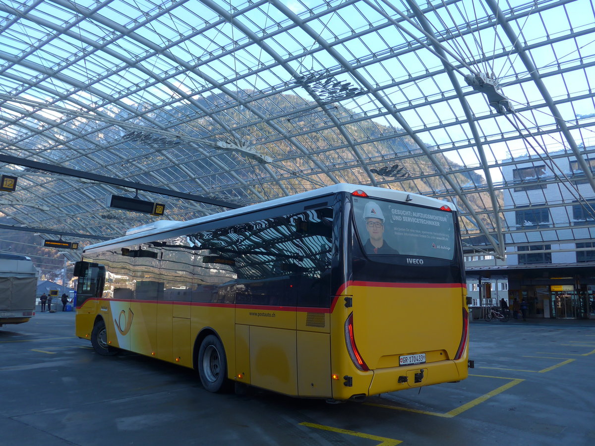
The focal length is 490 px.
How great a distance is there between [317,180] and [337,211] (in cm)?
3028

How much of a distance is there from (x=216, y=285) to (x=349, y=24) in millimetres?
18140

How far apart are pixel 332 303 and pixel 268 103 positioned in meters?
25.9

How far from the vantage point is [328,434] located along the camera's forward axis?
245 inches

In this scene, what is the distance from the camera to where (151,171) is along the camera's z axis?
4356 cm

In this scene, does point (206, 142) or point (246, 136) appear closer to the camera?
point (206, 142)

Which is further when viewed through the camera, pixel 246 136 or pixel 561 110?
pixel 246 136

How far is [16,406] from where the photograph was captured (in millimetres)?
7609

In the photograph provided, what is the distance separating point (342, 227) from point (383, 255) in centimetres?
77

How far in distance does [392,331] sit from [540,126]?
2404 cm

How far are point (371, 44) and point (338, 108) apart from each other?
5.53 metres

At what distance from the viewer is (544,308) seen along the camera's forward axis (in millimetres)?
39750

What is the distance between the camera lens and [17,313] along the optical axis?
19.1 metres

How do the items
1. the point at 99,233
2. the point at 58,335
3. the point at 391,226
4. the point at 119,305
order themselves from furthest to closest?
the point at 99,233
the point at 58,335
the point at 119,305
the point at 391,226

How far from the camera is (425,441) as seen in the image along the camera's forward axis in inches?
231

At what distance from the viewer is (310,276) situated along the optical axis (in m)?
6.72

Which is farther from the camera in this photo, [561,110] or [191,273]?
[561,110]

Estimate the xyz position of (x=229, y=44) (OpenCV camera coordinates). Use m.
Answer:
(-3.60, -9.45, 25.84)

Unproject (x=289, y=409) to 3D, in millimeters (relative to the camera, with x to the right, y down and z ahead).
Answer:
(-126, 2881, 7547)

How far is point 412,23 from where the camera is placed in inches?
574

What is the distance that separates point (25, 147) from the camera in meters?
43.6

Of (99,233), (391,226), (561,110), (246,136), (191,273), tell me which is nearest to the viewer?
(391,226)

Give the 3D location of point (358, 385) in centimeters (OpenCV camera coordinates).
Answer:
(77, 205, 614)
